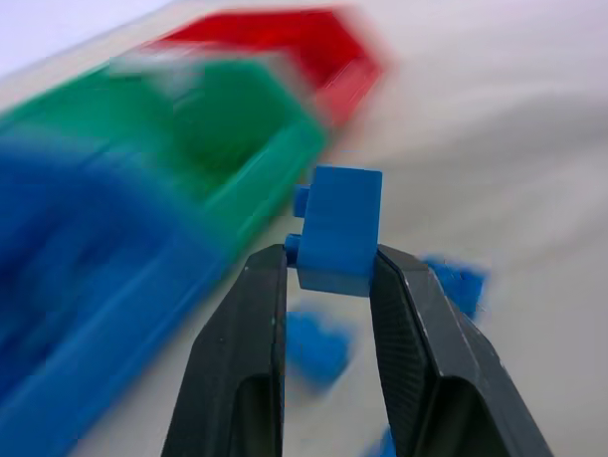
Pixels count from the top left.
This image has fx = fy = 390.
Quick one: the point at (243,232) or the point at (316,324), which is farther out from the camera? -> Comparing how far the point at (316,324) and the point at (243,232) are from the camera, the farther is the point at (243,232).
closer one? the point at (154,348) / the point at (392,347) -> Of the point at (154,348) and the point at (392,347), the one in front from the camera's view is the point at (392,347).
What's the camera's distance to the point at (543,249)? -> The depth of the point at (543,249) is 0.196 m.
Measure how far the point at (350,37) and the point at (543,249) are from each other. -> distance from the point at (350,37) to the point at (543,249) is roughly 0.233 m
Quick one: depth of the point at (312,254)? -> By my estimate, the point at (312,254) is 0.094 m from the camera.
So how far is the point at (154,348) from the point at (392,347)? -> Taking depth into account, the point at (154,348) and the point at (392,347) are 0.132 m apart.
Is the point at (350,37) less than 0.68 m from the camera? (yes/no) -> Yes
